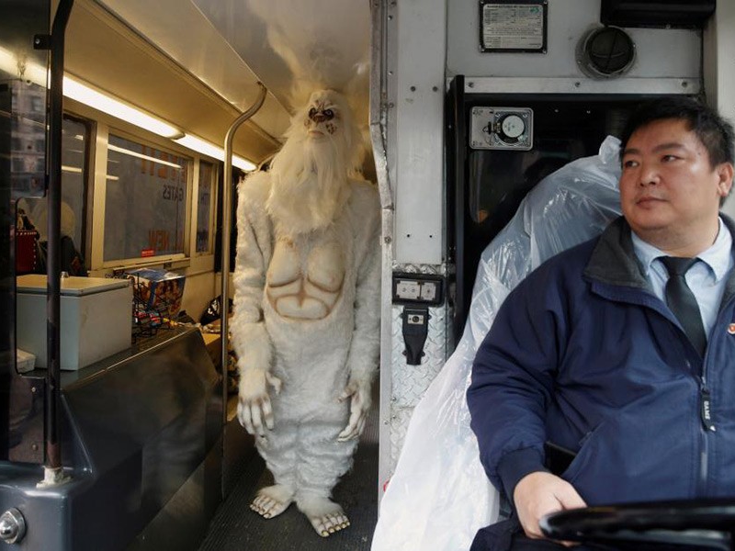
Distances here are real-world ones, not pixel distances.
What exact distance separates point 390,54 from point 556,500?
1463 mm

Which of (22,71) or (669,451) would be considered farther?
(22,71)

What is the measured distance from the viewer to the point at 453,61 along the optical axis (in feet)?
5.98

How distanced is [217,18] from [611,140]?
1728 mm

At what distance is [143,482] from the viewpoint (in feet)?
6.72

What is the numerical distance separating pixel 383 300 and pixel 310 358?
1.13 metres

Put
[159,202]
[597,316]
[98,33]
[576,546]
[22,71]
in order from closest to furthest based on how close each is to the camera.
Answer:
[576,546], [597,316], [22,71], [98,33], [159,202]

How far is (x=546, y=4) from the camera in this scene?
5.89ft

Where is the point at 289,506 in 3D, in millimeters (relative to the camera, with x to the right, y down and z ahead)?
(-444, 1326, 2993)

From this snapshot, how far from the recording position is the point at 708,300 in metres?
1.30

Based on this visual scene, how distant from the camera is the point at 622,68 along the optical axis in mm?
1747

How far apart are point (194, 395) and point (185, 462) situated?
0.32m

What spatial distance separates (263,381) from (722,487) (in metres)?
2.10

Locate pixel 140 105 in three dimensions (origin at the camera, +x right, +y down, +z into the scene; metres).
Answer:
(-1.56, -1.17, 3.61)

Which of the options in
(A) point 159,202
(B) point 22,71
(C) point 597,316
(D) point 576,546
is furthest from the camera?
(A) point 159,202

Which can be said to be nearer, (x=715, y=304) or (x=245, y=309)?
(x=715, y=304)

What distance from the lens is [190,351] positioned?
274 centimetres

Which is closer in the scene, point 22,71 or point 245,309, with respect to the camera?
point 22,71

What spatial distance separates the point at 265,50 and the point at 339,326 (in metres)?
1.46

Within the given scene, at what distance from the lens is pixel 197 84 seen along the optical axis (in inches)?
136

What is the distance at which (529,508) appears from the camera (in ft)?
3.66

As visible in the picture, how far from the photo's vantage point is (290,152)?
289 cm

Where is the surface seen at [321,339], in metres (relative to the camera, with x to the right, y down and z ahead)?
(-0.25, 0.34, 2.80)
